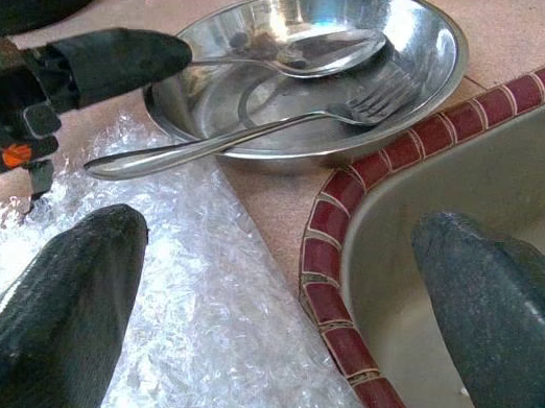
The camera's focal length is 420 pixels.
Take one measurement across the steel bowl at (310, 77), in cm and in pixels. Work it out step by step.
Actual size ≈ 15.9 cm
Endpoints: (146, 103), (467, 54)
Size in pixels = √((467 - 146)² + (103 - 54)²) = 325 px
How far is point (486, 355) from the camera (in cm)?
7.2
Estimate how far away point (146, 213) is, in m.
0.151
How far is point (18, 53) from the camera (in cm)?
17.1
